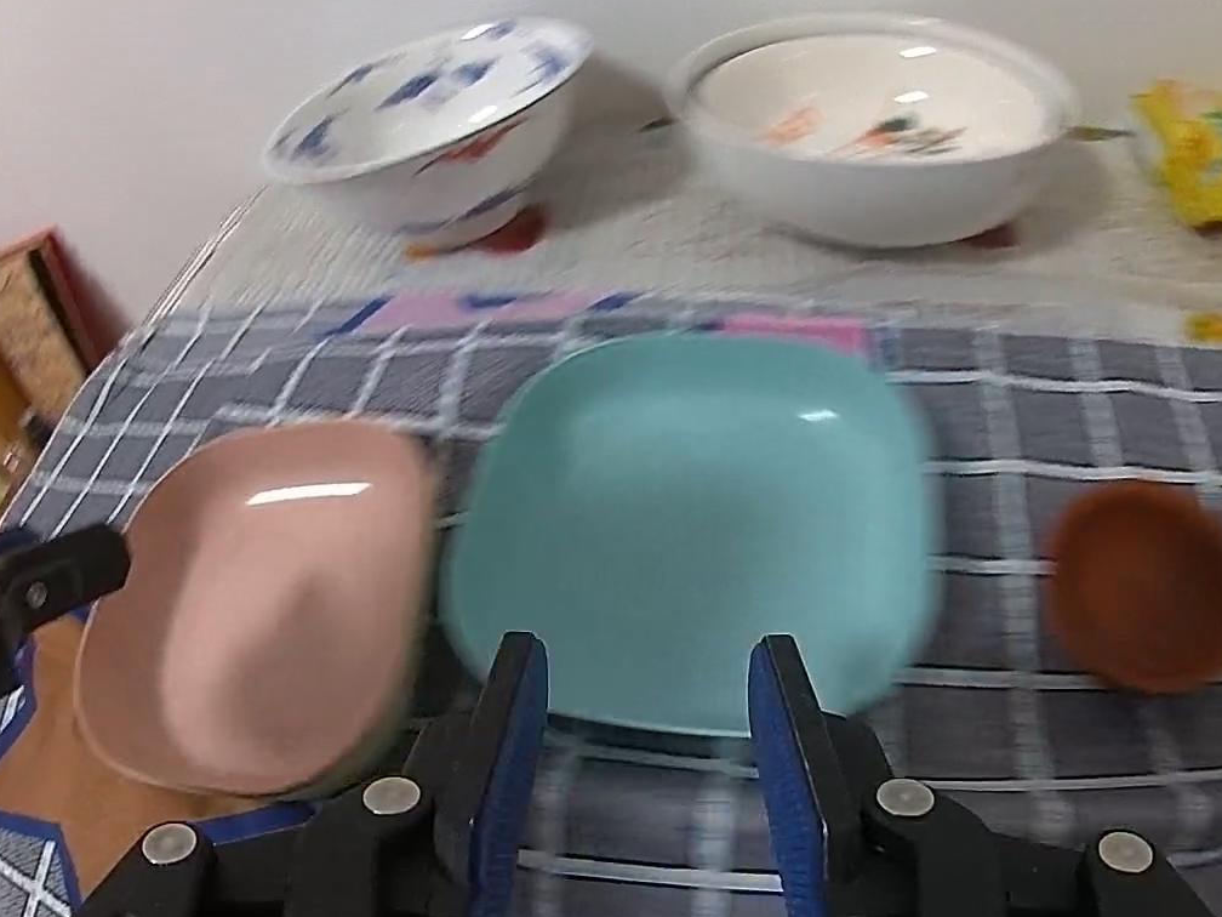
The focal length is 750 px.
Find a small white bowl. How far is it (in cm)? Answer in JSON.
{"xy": [400, 163], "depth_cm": 29.9}
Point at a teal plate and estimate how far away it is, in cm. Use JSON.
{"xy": [677, 501], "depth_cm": 25.5}
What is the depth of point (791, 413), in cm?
26.0
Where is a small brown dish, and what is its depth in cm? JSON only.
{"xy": [1148, 590], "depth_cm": 19.2}
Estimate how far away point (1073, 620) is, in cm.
18.6
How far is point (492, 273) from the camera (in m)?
0.361
